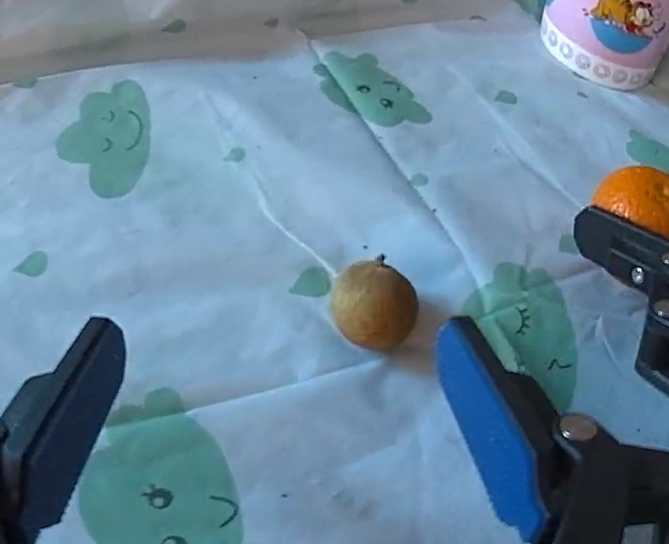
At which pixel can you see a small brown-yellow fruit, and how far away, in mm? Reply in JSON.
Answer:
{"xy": [373, 303], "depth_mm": 149}

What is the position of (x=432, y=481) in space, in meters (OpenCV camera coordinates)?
(0.029, 0.061, 0.138)

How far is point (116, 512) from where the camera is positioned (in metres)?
0.123

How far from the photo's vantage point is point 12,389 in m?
0.136

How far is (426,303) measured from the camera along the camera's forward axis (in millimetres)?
171

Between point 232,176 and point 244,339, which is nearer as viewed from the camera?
point 244,339

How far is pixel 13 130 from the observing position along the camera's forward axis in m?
0.199

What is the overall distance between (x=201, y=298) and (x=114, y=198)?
0.192ft

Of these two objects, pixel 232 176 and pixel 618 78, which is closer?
pixel 232 176

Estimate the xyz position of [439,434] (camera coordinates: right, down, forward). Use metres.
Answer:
(0.031, 0.049, 0.146)

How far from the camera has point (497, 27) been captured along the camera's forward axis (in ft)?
0.963

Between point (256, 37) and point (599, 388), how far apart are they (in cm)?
23.2

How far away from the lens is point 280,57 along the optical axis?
0.807 ft

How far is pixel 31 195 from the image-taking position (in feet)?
0.592

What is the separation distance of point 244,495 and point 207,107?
162 mm

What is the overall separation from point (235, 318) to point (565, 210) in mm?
142

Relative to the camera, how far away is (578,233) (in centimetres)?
16.6

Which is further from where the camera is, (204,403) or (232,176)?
(232,176)
